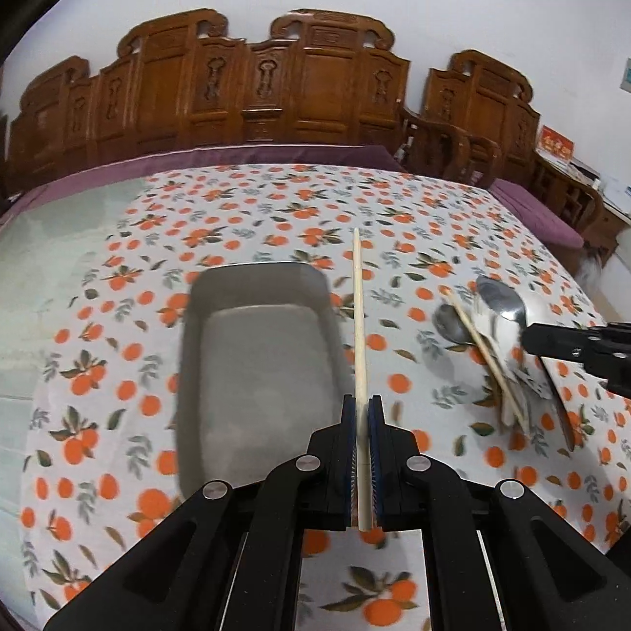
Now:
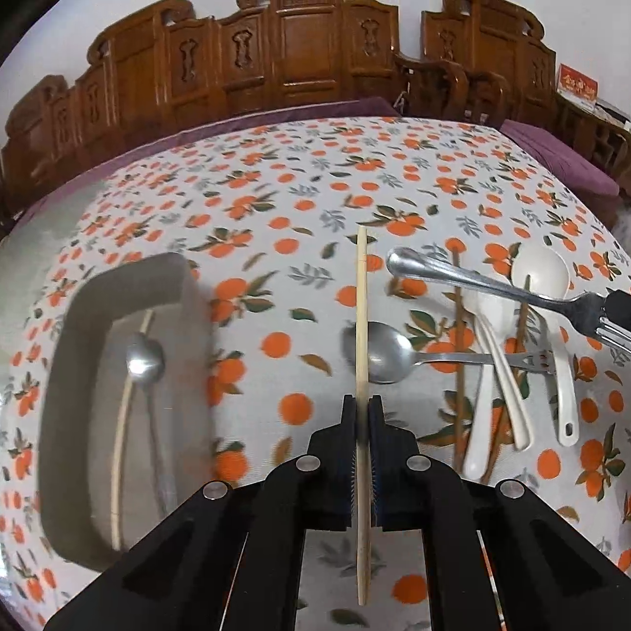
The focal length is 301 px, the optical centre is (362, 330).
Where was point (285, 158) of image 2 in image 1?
[335, 200]
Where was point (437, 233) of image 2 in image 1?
[462, 277]
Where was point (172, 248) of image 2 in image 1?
[257, 259]
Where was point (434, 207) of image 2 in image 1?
[456, 257]
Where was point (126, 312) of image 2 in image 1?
[230, 305]
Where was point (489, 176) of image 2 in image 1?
[488, 235]
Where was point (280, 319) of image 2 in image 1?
[373, 325]
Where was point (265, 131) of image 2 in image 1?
[304, 169]
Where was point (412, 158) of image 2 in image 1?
[432, 216]
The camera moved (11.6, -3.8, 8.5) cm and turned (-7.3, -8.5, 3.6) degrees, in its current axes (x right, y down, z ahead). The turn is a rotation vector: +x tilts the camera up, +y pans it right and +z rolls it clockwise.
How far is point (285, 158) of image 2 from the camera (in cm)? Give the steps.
In image 1: (335, 200)
Lens distortion: too large to triangulate
Depth by eye ≈ 36.6 cm
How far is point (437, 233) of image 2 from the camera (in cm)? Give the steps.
In image 1: (462, 277)
Lens distortion: small
Without the rotation = (462, 277) rotated by (7.3, 8.5, -3.6) degrees = (514, 223)
Parallax in x = 514 - 437 = 77 px
Pixels from centre = 514 - 362 = 152 px
Depth = (focal length × move right - pixels from centre × move ahead) / parallax = (301 × 11.6 - 152 × 8.5) / 77 = (3491.6 - 1292) / 77 = 2199.6 / 77 = 28.6 cm
